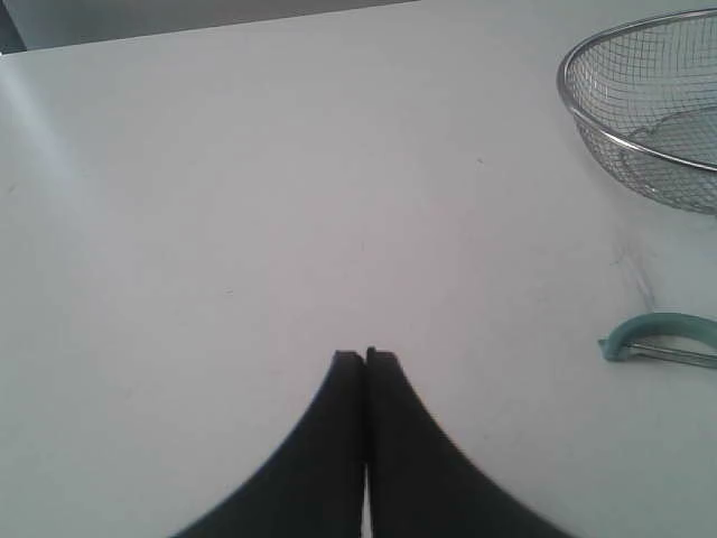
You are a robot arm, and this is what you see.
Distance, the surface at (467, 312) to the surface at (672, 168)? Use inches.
About 6.4 in.

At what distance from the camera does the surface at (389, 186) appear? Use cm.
Looks like 38.7 cm.

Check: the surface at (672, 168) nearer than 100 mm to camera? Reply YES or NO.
NO

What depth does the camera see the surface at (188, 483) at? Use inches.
Estimated at 9.1 in.

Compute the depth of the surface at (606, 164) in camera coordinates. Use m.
That's 0.373 m.

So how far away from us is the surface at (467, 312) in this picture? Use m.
Somewhere near 0.293 m.

